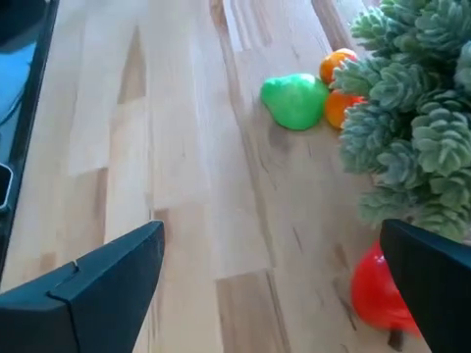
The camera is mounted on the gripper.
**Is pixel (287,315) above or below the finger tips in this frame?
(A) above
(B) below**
(B) below

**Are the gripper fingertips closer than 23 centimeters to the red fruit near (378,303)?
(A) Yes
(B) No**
(A) Yes

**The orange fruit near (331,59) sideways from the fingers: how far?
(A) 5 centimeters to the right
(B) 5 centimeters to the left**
(A) 5 centimeters to the right

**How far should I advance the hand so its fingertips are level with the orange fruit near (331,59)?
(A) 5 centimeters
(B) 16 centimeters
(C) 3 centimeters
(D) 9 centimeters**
(B) 16 centimeters

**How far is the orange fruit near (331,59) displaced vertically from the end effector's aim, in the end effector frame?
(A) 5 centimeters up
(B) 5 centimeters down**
(A) 5 centimeters up

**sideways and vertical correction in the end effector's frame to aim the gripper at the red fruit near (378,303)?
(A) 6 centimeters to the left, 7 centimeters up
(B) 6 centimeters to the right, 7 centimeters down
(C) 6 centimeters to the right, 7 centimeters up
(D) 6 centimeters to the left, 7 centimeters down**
(B) 6 centimeters to the right, 7 centimeters down

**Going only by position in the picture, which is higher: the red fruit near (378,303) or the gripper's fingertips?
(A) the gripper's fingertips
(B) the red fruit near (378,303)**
(A) the gripper's fingertips

